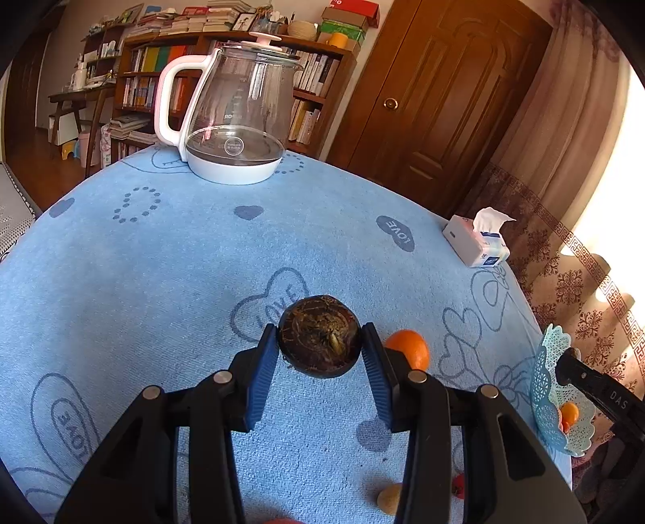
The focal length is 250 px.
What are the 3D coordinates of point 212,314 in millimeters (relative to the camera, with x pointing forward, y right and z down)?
(170, -80, 36)

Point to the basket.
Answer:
(544, 387)

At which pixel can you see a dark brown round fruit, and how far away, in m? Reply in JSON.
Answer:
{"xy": [318, 336], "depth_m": 0.105}

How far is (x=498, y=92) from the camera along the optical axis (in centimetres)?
80.3

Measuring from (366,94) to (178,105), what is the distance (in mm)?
1093

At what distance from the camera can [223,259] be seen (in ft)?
0.680

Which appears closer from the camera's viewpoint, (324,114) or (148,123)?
(324,114)

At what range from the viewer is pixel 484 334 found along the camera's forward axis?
258mm

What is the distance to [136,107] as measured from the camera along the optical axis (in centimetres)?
105.6

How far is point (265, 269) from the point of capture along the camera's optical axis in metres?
0.218

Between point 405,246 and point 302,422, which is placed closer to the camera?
point 302,422

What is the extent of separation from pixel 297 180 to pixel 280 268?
18.9 cm

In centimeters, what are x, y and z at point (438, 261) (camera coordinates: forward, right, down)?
(33.8, 17.6, -0.7)

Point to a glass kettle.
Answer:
(234,117)

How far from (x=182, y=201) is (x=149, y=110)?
1.569 metres

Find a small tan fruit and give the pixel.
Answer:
(389,498)

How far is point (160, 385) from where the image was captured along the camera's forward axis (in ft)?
0.391

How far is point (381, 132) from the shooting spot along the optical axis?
3.753 ft

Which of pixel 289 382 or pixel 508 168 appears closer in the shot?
pixel 289 382

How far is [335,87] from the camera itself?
3.005 feet

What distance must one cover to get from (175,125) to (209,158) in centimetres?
140.5
